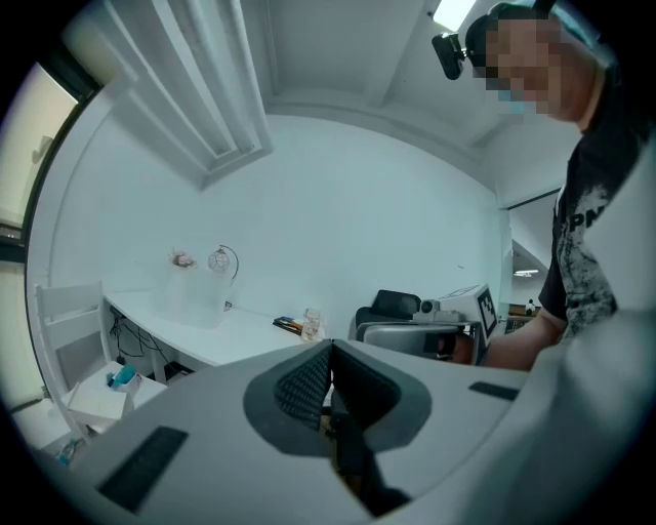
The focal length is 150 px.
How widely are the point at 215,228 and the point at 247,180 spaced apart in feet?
1.428

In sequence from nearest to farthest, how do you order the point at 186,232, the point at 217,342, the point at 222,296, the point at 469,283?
the point at 217,342, the point at 222,296, the point at 186,232, the point at 469,283

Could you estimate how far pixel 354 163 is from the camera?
1132mm

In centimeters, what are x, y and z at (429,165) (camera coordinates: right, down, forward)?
(98.5, -95.7, 121.3)

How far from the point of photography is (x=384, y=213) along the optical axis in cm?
111.3

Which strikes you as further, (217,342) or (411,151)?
(411,151)

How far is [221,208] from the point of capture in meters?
1.001

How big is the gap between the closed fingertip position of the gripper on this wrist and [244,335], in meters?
0.726

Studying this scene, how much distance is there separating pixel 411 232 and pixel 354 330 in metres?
0.861

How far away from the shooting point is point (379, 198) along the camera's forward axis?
3.682 feet

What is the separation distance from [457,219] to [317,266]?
4.480ft

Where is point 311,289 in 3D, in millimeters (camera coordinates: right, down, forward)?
(-121, 177, 1009)

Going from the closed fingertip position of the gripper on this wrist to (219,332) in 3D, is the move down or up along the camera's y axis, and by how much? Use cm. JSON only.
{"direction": "down", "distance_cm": 26.3}

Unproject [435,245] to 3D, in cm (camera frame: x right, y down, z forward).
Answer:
(87.4, -14.4, 113.2)

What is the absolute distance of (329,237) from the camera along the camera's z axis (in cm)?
105.5

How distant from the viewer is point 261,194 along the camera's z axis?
1038mm

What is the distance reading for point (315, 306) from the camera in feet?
3.286

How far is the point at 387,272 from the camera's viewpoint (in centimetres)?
107.3

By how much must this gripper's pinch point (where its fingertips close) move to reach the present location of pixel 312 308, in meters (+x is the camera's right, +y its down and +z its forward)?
(-0.122, 0.247, 0.888)

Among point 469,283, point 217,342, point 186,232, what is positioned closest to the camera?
point 217,342

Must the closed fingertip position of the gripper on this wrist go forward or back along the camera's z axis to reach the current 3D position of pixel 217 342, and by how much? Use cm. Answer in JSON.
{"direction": "forward", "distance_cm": 39.3}

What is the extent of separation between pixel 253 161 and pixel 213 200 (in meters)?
0.449

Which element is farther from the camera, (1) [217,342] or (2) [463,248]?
(2) [463,248]

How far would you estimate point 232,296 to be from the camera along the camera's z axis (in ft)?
3.124

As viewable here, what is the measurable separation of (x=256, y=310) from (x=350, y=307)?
2.073 feet

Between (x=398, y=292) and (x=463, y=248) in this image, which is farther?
(x=463, y=248)

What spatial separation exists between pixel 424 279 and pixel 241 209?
148.7 centimetres
